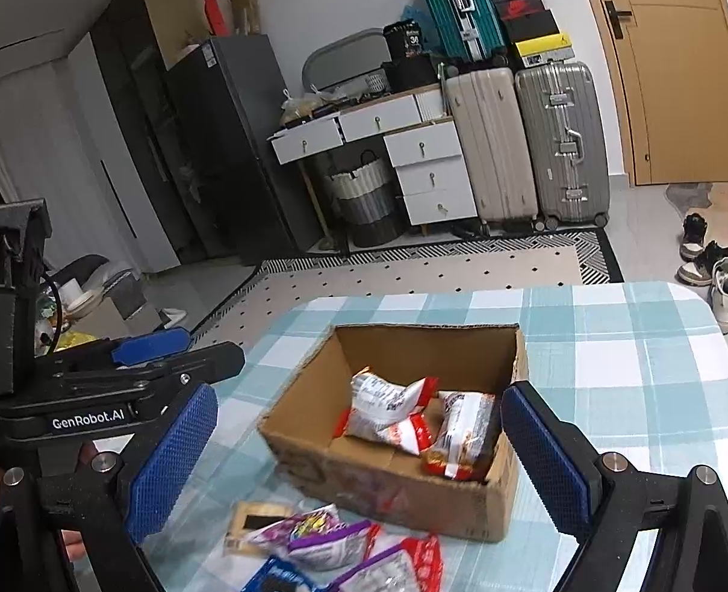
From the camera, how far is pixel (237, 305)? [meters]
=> around 2.16 meters
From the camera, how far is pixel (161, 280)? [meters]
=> around 3.20 meters
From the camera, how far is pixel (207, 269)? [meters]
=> around 2.97 meters
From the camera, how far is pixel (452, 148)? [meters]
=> around 1.72 meters
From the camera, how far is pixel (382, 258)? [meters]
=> around 2.12 meters
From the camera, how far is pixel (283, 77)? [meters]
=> around 2.38 meters
